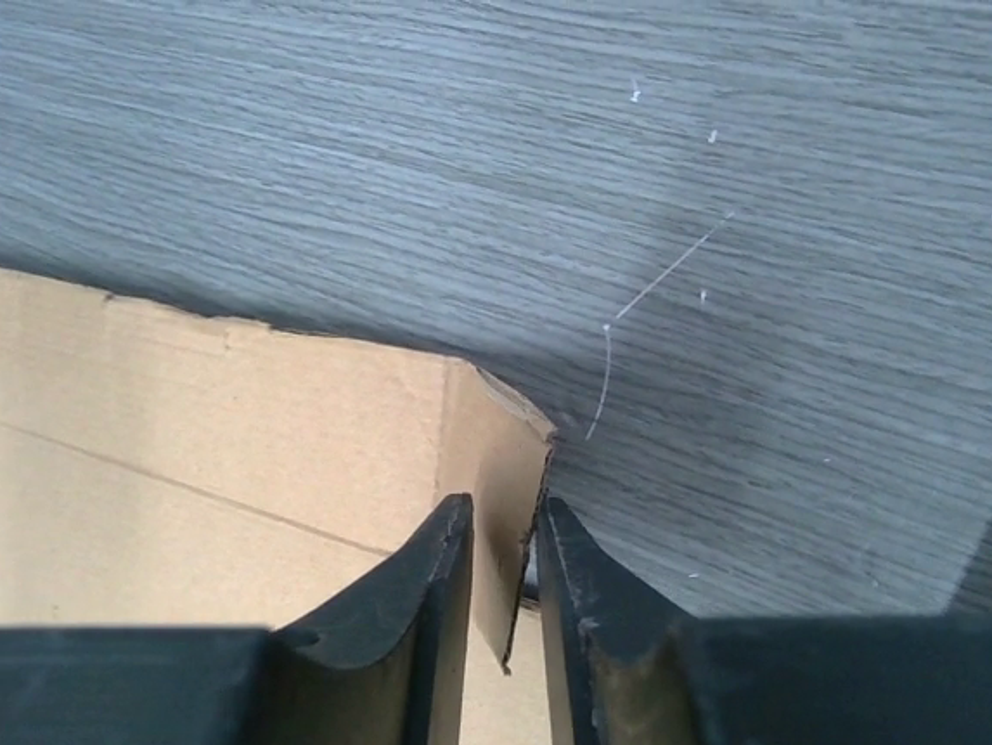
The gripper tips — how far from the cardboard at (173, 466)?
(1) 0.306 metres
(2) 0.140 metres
2
